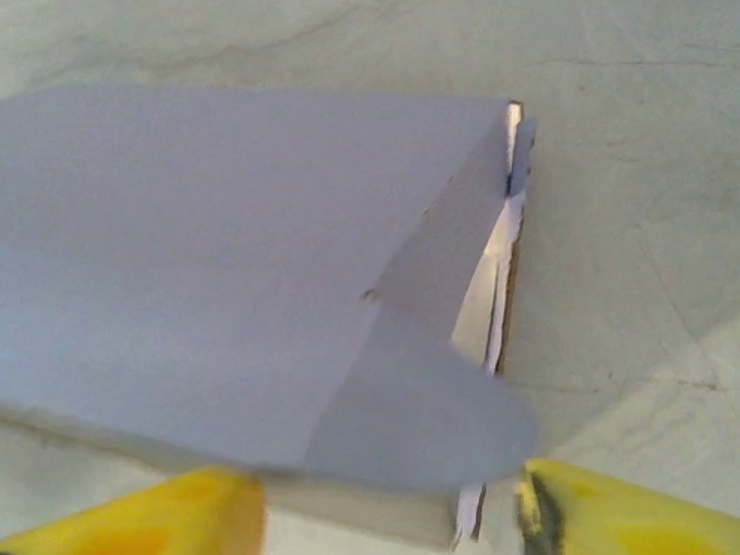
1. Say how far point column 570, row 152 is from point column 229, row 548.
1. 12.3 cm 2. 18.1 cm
2.
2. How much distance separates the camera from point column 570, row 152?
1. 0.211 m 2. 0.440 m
1.
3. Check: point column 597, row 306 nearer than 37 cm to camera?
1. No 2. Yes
2.
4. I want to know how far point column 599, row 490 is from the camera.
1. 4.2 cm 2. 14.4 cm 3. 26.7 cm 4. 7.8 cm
4.
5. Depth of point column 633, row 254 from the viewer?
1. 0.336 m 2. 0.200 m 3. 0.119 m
2.
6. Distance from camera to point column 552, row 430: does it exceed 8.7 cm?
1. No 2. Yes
2.
